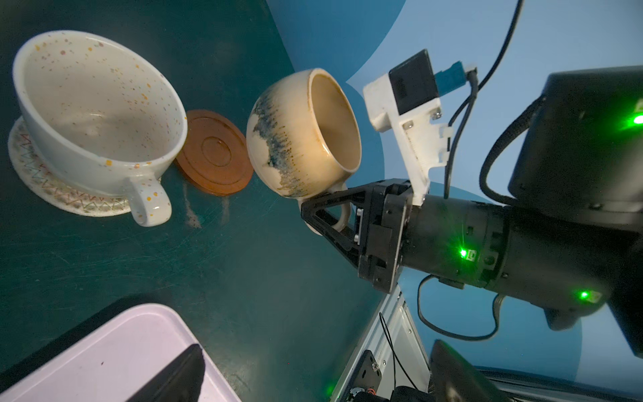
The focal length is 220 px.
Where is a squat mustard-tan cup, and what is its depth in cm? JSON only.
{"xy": [302, 132], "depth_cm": 16.8}
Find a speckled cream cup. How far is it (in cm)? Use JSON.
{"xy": [97, 115], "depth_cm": 21.6}
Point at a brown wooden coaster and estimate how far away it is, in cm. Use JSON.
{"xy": [213, 153], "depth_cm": 29.7}
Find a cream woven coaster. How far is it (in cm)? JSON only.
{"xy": [52, 188], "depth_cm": 19.0}
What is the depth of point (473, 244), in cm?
14.3
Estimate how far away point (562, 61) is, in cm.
31.4
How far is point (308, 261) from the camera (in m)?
0.392
